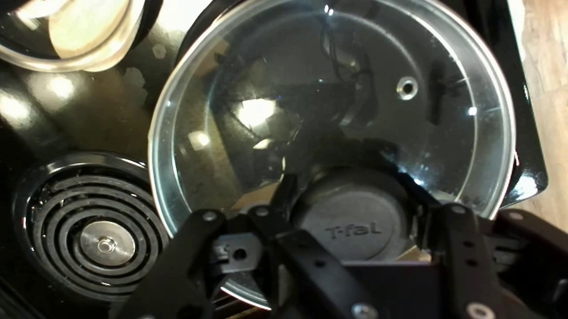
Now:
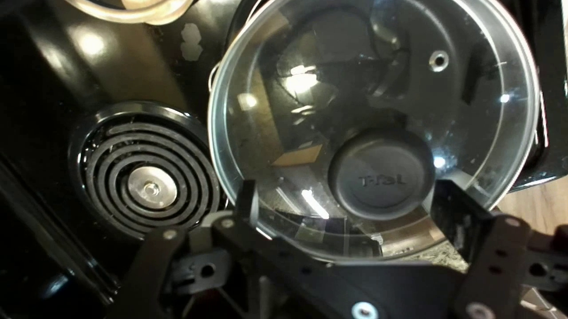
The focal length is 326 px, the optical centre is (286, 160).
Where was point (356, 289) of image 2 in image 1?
on the gripper
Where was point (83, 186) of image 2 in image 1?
[32, 248]
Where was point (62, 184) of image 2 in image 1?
[9, 248]
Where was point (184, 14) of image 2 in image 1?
[124, 58]
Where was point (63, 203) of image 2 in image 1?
[12, 268]
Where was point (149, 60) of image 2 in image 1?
[92, 108]
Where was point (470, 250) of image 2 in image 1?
on the gripper
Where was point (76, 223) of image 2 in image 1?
[29, 289]
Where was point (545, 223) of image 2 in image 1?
hidden
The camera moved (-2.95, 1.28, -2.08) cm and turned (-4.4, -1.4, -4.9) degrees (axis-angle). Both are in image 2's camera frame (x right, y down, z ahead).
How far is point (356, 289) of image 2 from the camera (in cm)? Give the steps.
Match in image 1: it moves with the camera, so can't triangulate
Estimated depth ~ 7.6 cm
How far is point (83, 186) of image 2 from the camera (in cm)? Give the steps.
Match in image 1: (32, 248)
Lens distortion: small
With the camera's turn undone = (32, 248) rotated by (4.4, 1.4, 4.9) degrees = (43, 200)
Parallax in x = 43 - 83 = -40 px
Pixels from centre = 43 - 286 = -243 px
Depth = (focal length * move right - pixels from centre * move ahead) / parallax = (326 * (-2.95) - (-243) * (-2.08)) / (-40) = (-961.7 - 505.44) / (-40) = -1467.14 / (-40) = 36.7 cm
